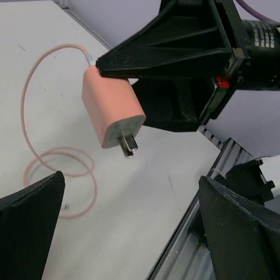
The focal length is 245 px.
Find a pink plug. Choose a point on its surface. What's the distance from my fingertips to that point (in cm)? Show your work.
Where the fingertips would meet: at (131, 180), depth ≈ 14.9 cm
Pink plug: at (113, 115), depth ≈ 14.1 cm
Ahead = object depth - fingertip depth = 14.1 - 14.9 = -0.8 cm
Right of the fingertips ≈ -1.0 cm
Down from the fingertips ≈ -3.8 cm
Straight-line distance = √(ahead² + right² + down²) = √((-0.8)² + (-1.0)² + (-3.8)²) = 4.0 cm
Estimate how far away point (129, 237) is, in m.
0.426
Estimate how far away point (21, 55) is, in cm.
55.5
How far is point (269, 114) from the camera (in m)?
0.672
